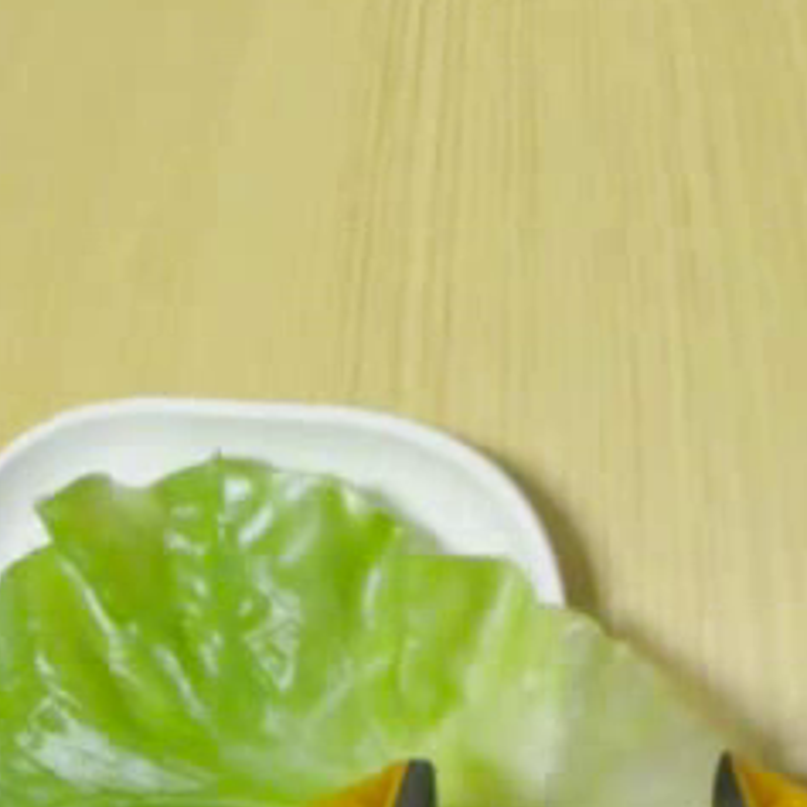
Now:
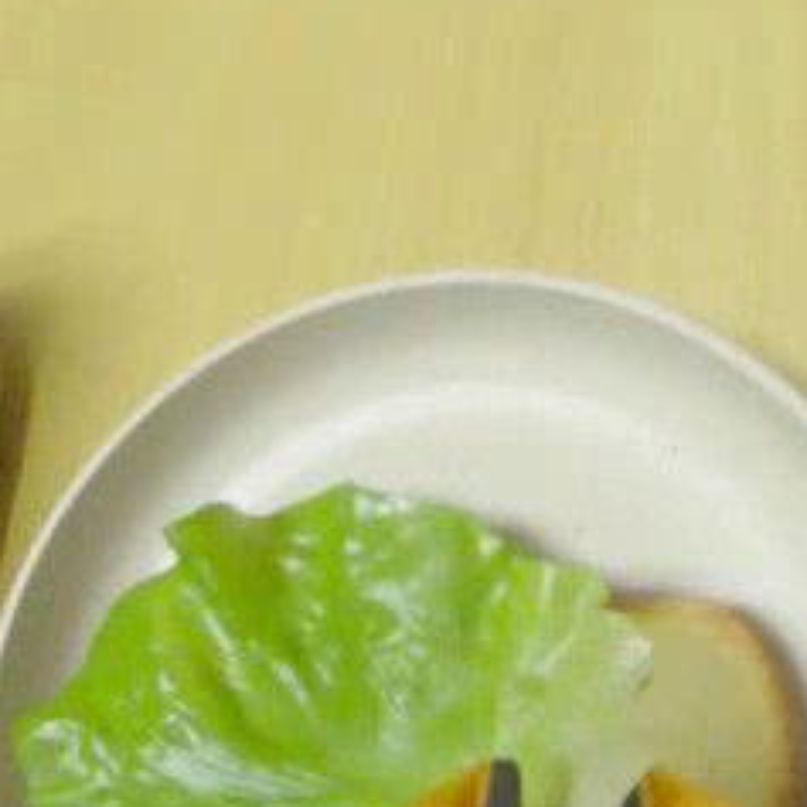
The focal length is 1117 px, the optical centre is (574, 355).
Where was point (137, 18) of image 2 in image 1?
out of view
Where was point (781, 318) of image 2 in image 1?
out of view
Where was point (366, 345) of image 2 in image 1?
out of view
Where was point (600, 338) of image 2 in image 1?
out of view
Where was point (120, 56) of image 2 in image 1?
out of view
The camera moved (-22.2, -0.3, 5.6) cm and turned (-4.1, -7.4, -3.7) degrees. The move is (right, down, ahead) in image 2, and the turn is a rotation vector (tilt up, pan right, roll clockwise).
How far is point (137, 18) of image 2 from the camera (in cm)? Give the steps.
Same point in image 1: out of view, so can't triangulate
Depth ≈ 39.9 cm
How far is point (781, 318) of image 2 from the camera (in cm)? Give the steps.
Same point in image 1: out of view, so can't triangulate
Depth ≈ 24.1 cm
